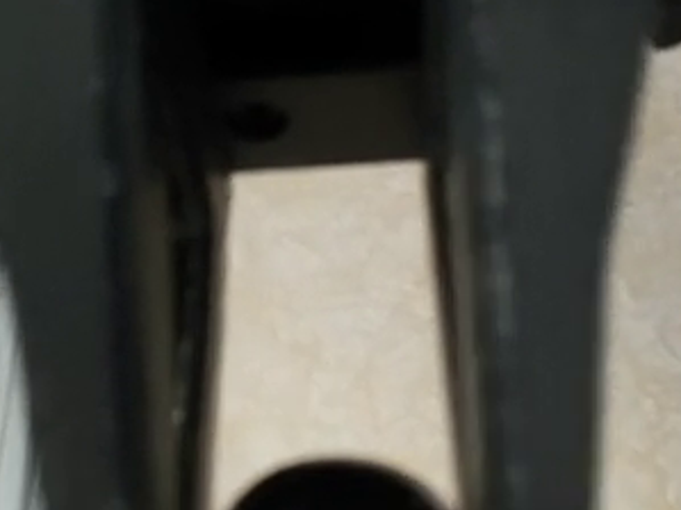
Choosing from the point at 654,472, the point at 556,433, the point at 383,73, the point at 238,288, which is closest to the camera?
the point at 556,433

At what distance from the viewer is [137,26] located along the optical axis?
0.08m

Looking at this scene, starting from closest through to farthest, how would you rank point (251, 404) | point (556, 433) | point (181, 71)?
point (556, 433)
point (181, 71)
point (251, 404)

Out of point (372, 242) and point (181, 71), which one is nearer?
point (181, 71)

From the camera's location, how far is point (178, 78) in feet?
0.33

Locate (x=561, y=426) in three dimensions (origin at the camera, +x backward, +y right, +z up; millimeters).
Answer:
(-77, 15, -11)

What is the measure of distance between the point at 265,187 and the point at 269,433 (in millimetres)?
136

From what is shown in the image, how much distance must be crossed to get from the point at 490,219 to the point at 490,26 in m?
0.01

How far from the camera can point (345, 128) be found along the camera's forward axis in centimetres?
13.7

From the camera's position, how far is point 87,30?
3.21 inches

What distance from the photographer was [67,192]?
0.08 m

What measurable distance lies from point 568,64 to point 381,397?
37.9cm

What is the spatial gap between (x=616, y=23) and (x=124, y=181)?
1.44 inches

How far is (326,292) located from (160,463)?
412mm

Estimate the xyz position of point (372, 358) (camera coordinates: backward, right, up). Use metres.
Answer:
(-0.468, 0.013, -0.042)

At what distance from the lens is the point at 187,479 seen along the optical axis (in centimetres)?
8.8

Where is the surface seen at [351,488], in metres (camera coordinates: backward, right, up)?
(-0.084, 0.001, -0.017)

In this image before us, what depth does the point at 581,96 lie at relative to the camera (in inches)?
3.17

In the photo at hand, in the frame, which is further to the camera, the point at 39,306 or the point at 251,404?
the point at 251,404

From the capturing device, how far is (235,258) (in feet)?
1.67

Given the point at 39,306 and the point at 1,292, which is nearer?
the point at 39,306

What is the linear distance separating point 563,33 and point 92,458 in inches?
1.74

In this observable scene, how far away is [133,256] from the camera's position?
0.08 meters
